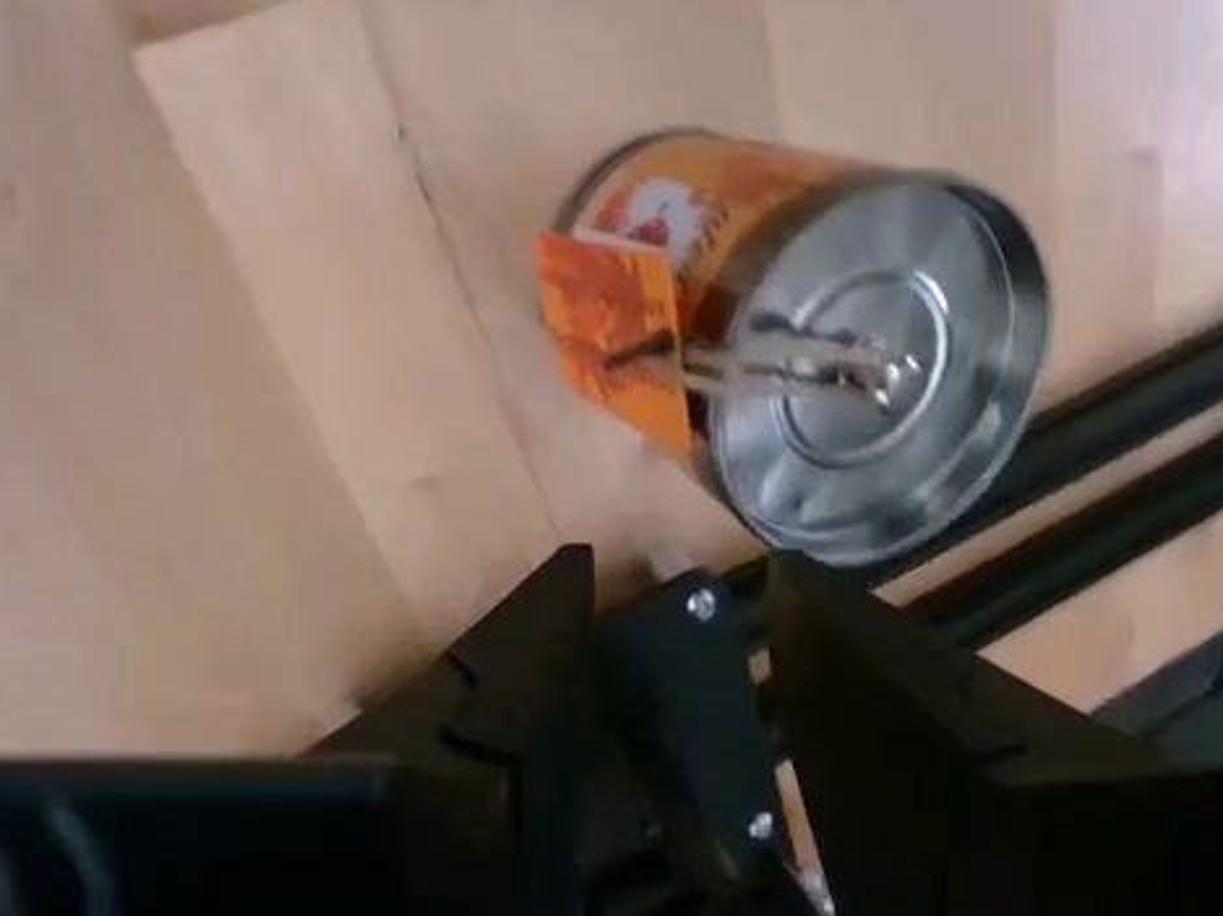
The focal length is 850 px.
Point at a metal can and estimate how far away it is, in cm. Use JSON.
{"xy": [838, 251], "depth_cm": 14.3}
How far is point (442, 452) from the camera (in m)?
0.222
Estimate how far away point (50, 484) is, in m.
0.189
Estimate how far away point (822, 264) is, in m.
0.143
